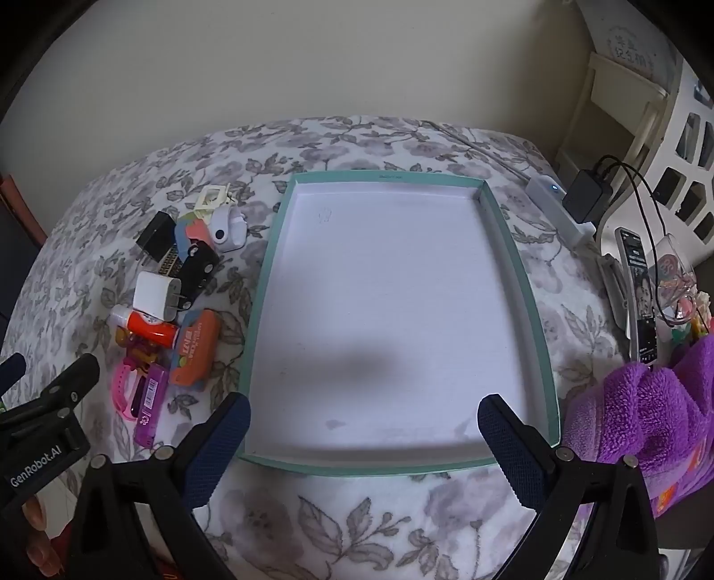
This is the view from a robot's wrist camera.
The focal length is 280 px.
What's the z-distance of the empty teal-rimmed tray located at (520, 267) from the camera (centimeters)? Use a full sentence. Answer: The camera is separated from the empty teal-rimmed tray located at (520, 267) by 21.9 cm.
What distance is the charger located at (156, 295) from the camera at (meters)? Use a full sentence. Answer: The charger located at (156, 295) appears at a camera distance of 0.199 m.
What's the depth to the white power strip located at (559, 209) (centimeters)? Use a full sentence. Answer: In camera coordinates, the white power strip located at (559, 209) has a depth of 26.9 cm.
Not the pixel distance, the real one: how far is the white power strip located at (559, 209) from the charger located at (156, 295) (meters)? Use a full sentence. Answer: The real-world distance between the white power strip located at (559, 209) and the charger located at (156, 295) is approximately 0.466 m.
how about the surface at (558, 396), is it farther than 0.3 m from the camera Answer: No
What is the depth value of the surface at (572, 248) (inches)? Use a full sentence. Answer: From the lens, the surface at (572, 248) is about 10.6 in away.
